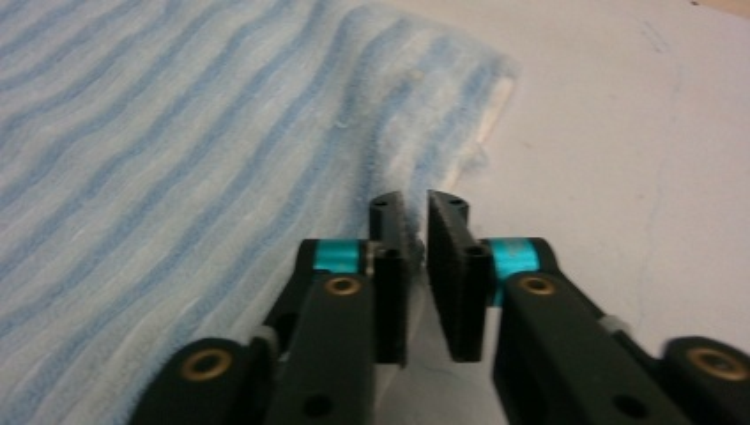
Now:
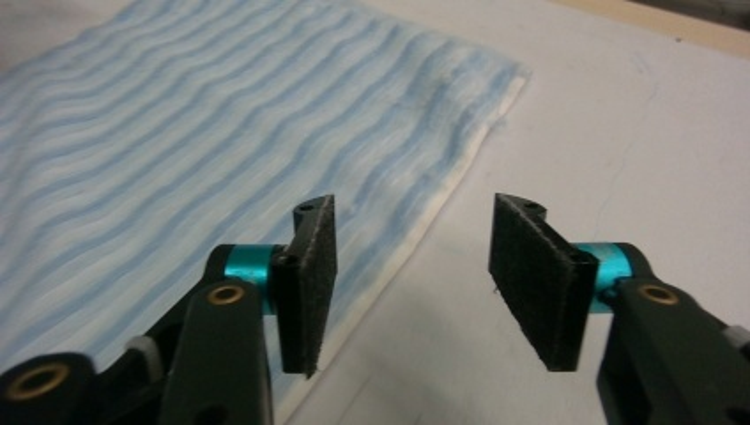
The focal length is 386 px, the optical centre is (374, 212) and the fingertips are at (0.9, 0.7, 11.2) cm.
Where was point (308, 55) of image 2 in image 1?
[192, 52]
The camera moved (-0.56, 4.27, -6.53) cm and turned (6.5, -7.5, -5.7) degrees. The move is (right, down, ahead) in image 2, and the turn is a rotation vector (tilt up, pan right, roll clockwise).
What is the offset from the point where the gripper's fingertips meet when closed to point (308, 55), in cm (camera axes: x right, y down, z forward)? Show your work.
Match in image 1: (192, 52)
Lens distortion: small
Without the rotation = (192, 52) rotated by (-6.5, 7.5, 5.7) degrees = (269, 94)
Shift in x = 269 − 308 = -39 px
Pixels from centre = 269 − 374 = -105 px
Depth = (focal length × move right − pixels from centre × move ahead) ÷ shift = (386 × (-0.56) − (-105) × (-6.53)) ÷ (-39) = (-216.16 − 685.65) ÷ (-39) = -901.81 ÷ (-39) = 23.1 cm
Right of the camera = (x − centre x) × depth ÷ focal length = (308 − 374) × 23.1 ÷ 386 = -3.9 cm
Down from the camera = (y − centre y) × depth ÷ focal length = (55 − 212) × 23.1 ÷ 386 = -9.4 cm
From the fingertips = (right, down, depth) − fingertips = (-3.9, -9.4, 23.1) − (0.9, 0.7, 11.2) = (-4.8, -10.1, 11.9) cm
If I closed now, would that point be between the fingertips? no
